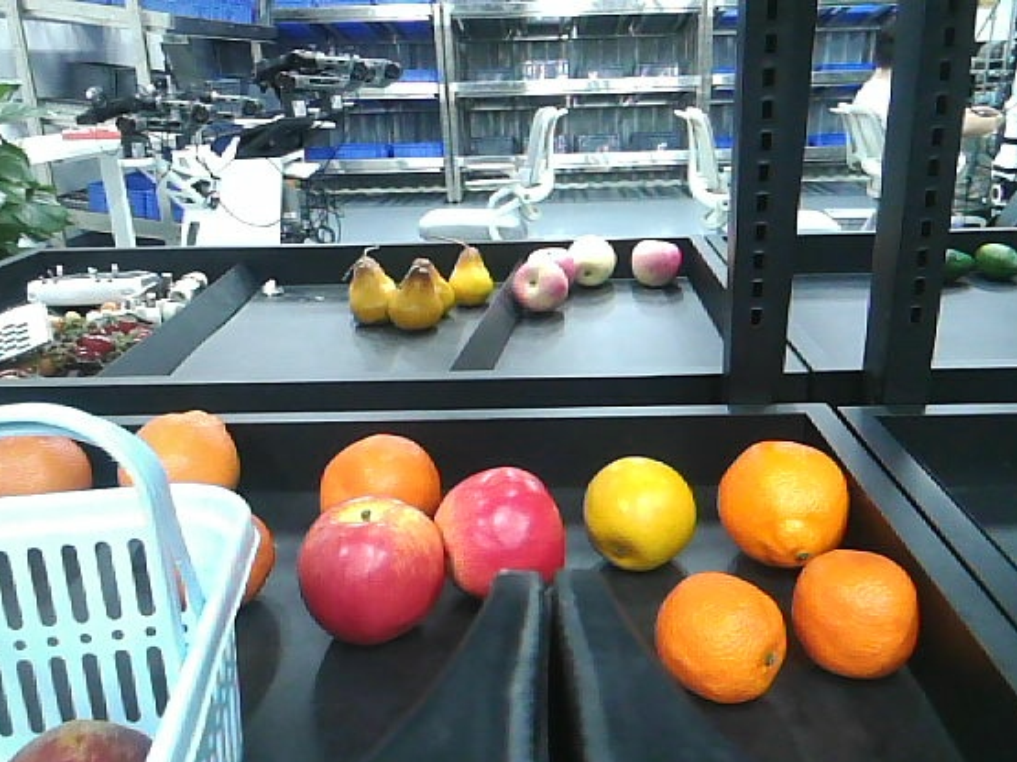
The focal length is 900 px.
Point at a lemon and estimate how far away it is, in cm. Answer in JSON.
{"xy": [640, 502], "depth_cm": 65.5}
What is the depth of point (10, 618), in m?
0.490
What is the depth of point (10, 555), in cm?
47.8
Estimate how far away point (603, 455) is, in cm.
82.1
